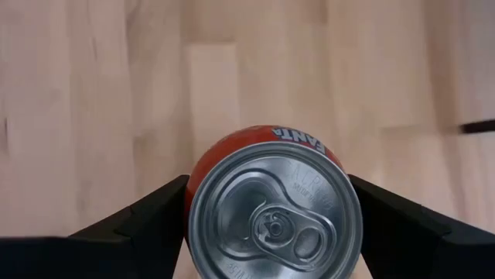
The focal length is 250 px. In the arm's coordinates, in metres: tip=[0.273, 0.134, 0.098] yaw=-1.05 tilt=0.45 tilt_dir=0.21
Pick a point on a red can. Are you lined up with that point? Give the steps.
Red can: pixel (274, 222)
Going straight down, the gripper lands at: (269, 183)
Offset right in the picture ≈ -0.005 m
Offset up in the picture ≈ -0.009 m
Picture right, in the arm's axes = (cos(yaw), sin(yaw)) = (cos(-1.05), sin(-1.05)) = (0.498, -0.867)
Picture up, in the arm's axes = (-sin(yaw), cos(yaw)) = (0.867, 0.498)
Move = offset right × picture right + offset up × picture up = -0.005 × (0.498, -0.867) + (-0.009) × (0.867, 0.498) = (-0.010, 0.000) m
Target = tip + move = (0.273, 0.134) + (-0.010, 0.000) = (0.263, 0.134) m
Distance to move = √((-0.010)² + 0.000²) = 0.010 m
Lined up (within 0.02 m)? 0.010 < 0.02, so yes
